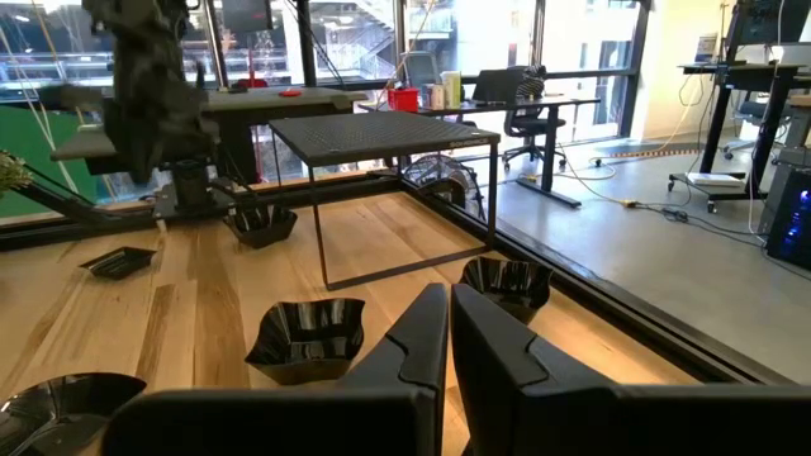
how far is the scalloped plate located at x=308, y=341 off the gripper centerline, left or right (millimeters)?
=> 102 left
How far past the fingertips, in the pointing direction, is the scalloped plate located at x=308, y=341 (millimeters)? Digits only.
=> 206
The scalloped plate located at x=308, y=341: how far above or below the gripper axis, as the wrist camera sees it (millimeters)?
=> 163 down
